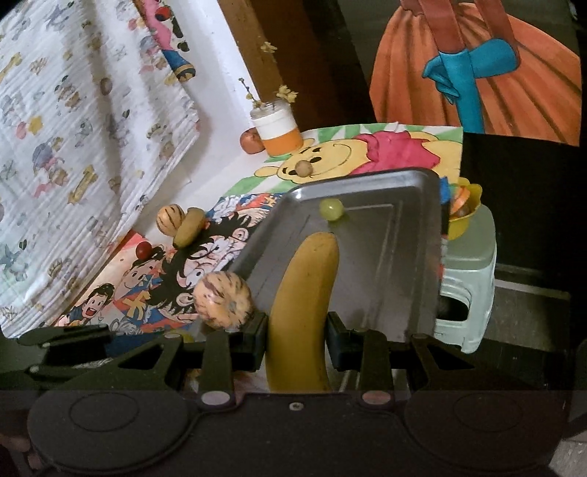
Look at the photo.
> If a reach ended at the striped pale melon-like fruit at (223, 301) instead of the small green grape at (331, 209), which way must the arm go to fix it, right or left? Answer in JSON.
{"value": "right"}
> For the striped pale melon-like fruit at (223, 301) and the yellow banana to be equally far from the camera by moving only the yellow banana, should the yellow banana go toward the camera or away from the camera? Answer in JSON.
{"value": "away from the camera"}
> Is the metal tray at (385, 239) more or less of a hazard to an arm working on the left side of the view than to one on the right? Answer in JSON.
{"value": "less"}
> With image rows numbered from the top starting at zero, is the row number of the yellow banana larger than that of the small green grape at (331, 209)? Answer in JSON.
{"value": "yes"}
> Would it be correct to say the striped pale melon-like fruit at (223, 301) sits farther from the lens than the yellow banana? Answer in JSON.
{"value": "yes"}
